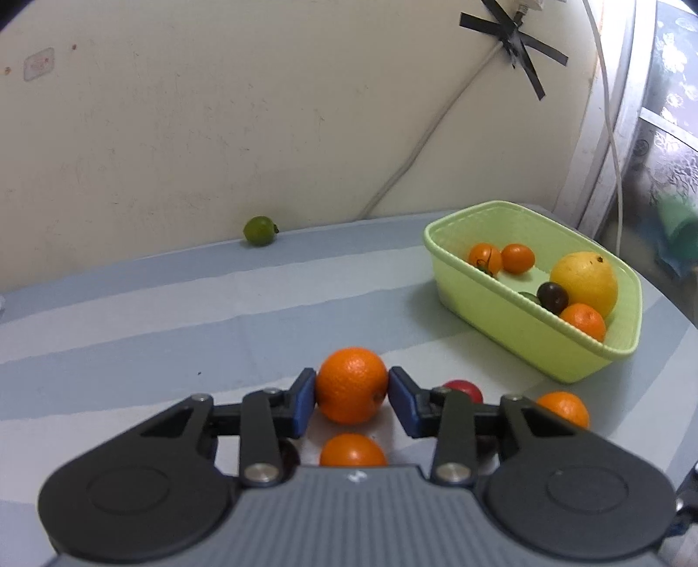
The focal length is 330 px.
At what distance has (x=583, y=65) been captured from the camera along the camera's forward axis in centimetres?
33.3

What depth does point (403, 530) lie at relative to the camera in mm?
45

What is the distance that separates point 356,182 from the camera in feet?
1.098

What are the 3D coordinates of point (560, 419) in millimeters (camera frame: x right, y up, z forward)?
(56, -33, 72)

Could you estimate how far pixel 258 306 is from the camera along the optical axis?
0.736 ft

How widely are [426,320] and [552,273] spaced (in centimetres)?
11.9

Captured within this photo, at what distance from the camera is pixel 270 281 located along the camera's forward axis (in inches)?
9.85

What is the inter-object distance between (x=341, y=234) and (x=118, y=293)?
0.222 meters

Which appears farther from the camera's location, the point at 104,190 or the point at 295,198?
the point at 295,198

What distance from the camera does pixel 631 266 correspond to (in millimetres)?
455

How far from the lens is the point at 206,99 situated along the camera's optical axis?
21.4 centimetres

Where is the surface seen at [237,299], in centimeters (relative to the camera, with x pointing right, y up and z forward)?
(-8.8, 0.0, 22.9)

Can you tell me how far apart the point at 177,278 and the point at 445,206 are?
0.335 m

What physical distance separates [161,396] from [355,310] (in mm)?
142

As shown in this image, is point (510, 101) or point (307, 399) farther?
point (510, 101)

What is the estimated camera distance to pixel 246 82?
22.0 centimetres

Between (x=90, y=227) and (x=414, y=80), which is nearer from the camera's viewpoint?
(x=90, y=227)

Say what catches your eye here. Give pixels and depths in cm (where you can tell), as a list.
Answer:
- light green basket (537, 353): 18.7 cm
- green lime (261, 230): 29.3 cm
- cable (419, 144)
- yellow fruit (585, 284): 20.6 cm
